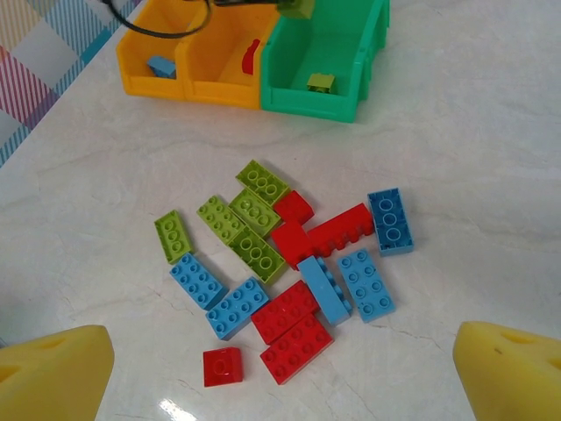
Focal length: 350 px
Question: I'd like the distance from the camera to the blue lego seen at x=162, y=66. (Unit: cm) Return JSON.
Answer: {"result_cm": 52.3}

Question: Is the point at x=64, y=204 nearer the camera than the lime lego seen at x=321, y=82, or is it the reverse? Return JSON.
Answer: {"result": "lime lego seen at x=321, y=82"}

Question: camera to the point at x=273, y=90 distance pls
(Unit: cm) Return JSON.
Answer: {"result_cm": 42.0}

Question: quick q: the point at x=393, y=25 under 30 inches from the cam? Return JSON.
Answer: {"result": true}

